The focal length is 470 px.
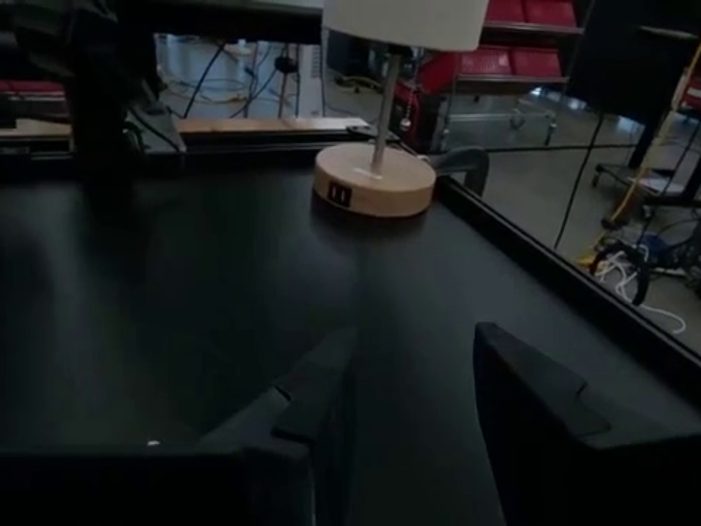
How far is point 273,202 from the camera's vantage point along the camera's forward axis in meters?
0.509

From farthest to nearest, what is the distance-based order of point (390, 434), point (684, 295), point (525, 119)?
point (525, 119) → point (684, 295) → point (390, 434)

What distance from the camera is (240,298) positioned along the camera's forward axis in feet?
1.198

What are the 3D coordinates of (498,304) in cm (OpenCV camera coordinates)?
(12.8, 3.6, 40.7)

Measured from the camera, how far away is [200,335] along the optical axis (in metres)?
0.325

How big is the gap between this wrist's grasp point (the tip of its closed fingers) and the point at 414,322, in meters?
0.264

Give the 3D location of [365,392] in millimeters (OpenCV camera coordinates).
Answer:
(10, 83, 303)

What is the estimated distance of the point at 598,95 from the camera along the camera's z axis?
3370 millimetres

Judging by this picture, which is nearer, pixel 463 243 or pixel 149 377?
pixel 149 377

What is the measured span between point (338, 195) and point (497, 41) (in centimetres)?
324.4

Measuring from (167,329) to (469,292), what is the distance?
0.248 meters

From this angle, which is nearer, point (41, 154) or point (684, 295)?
point (41, 154)

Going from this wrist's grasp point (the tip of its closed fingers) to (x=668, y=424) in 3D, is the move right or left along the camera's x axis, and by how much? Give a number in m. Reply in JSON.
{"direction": "right", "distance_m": 0.202}

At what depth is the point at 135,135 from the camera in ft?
1.739

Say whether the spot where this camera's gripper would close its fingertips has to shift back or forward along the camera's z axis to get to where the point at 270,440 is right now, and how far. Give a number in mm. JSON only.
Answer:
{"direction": "back", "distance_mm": 50}

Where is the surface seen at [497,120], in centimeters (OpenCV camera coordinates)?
(112.1, -108.6, 357.8)

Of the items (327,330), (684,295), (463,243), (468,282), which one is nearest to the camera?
(327,330)

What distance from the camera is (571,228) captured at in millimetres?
2449

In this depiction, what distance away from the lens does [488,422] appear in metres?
0.089

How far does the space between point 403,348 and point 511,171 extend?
3018mm

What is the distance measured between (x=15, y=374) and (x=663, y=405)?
42.3 cm

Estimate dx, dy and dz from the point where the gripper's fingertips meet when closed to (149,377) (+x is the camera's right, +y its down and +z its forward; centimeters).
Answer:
(-13.5, 5.1, 18.1)

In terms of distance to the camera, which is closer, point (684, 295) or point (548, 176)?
point (684, 295)

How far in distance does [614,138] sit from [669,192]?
1199 mm

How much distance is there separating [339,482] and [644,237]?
260.8 centimetres

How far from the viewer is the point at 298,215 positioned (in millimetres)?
491

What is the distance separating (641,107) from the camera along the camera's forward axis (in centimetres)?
302.8
